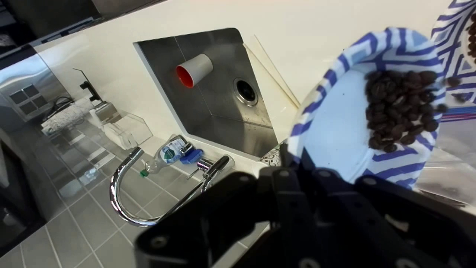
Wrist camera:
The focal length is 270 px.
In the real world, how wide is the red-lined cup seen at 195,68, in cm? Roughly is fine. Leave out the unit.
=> 8
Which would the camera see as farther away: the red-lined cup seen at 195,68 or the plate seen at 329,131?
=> red-lined cup
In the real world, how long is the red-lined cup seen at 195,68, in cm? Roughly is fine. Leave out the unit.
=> 13
